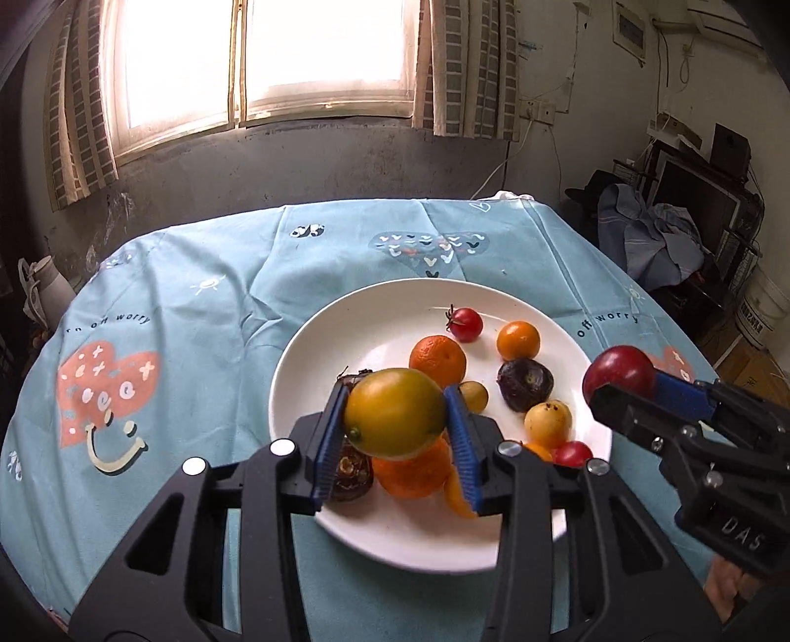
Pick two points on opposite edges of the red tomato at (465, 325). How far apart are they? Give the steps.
Physical size ≈ 3.3 cm
Opposite edges: (447, 322), (482, 328)
Size in pixels = √((482 - 447)² + (328 - 322)²) = 36 px
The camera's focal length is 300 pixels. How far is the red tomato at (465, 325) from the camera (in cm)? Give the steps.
Distance = focal length × physical size / size in pixels = 300 × 3.3 / 36 = 27.5 cm
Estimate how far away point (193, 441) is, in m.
0.179
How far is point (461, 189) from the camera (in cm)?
103.3
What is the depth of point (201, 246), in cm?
40.3
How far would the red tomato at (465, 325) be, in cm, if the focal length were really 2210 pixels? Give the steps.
Distance = focal length × physical size / size in pixels = 2210 × 3.3 / 36 = 202.6 cm
